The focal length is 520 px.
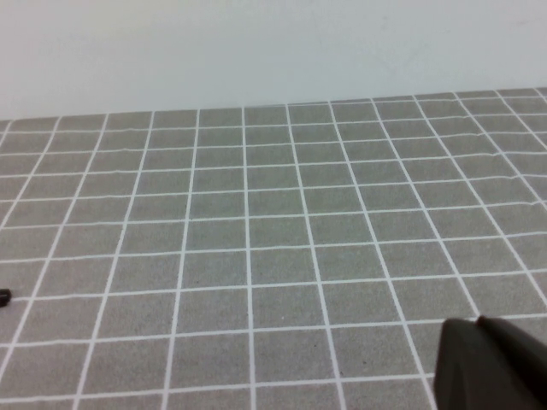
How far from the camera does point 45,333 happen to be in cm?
30.5

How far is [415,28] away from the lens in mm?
526

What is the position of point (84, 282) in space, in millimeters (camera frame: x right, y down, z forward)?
(-122, 43, 338)

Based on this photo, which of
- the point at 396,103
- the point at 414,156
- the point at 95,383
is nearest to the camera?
the point at 95,383

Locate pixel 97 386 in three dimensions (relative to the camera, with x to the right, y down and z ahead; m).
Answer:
(-0.092, 0.090, 0.276)

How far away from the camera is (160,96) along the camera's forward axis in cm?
54.3

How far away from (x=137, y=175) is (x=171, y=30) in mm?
160

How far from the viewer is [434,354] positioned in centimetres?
28.8

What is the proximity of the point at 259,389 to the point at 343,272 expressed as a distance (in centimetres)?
10.3

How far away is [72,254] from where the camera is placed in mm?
360

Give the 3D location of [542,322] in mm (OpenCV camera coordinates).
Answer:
(158, 62, 307)

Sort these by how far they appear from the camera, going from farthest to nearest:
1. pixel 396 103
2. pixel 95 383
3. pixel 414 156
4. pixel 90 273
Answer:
pixel 396 103 → pixel 414 156 → pixel 90 273 → pixel 95 383

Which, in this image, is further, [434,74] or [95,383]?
[434,74]

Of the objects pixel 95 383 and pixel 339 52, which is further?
pixel 339 52

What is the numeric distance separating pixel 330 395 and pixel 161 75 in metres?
0.380

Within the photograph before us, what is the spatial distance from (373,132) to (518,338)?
1.365 ft

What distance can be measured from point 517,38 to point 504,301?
34.3 centimetres

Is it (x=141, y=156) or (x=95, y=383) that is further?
(x=141, y=156)

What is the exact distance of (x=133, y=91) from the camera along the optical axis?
53.8cm

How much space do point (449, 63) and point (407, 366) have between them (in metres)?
0.379

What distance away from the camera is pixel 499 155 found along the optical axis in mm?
463

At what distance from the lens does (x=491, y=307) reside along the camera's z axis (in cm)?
31.6

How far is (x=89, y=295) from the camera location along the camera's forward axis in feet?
1.081
